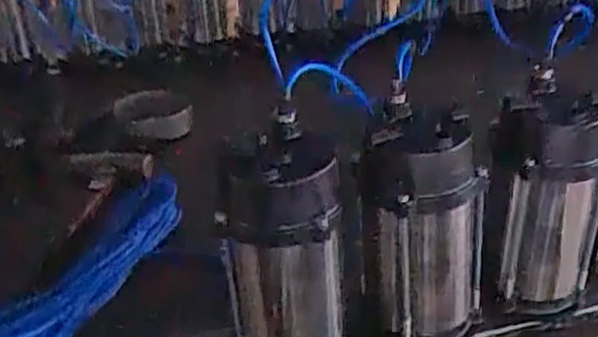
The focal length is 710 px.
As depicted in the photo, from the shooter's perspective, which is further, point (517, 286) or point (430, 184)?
point (517, 286)

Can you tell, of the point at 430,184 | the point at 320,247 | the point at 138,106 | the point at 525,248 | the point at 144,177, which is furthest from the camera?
the point at 138,106

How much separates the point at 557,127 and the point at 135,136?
2.653 ft

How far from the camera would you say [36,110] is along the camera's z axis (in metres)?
1.41

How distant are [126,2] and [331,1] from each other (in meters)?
0.42

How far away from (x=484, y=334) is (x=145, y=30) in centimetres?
94.7

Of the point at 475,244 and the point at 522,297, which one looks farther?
the point at 522,297

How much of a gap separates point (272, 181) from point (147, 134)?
69.6 cm

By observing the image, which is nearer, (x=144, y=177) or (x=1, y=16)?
(x=144, y=177)

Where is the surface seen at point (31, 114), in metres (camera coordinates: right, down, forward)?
(-0.503, -0.103, 1.405)

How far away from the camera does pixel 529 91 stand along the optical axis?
73.8 cm

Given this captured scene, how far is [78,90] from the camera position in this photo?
139.1 centimetres

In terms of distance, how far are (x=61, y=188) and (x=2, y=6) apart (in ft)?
1.65

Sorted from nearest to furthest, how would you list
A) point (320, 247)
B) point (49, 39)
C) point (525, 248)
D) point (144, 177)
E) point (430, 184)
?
point (320, 247)
point (430, 184)
point (525, 248)
point (144, 177)
point (49, 39)

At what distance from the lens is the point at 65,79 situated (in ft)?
4.67

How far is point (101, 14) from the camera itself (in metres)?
1.36

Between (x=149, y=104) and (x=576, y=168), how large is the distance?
2.572 feet

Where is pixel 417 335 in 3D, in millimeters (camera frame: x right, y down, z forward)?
(130, 183, 772)

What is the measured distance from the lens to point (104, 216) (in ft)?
3.46

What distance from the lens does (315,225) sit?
2.051ft

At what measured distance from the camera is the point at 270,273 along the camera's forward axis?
0.68 meters

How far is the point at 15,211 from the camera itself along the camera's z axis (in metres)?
1.12

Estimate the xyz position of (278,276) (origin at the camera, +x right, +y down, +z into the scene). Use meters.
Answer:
(-0.018, 0.102, 0.675)
